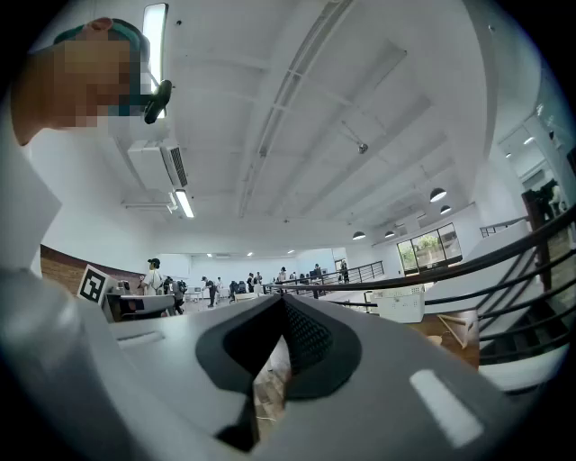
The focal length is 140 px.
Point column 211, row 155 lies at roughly 236 cm from the camera.
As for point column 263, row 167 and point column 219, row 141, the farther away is point column 263, row 167.
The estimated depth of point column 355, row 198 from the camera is 483 cm.
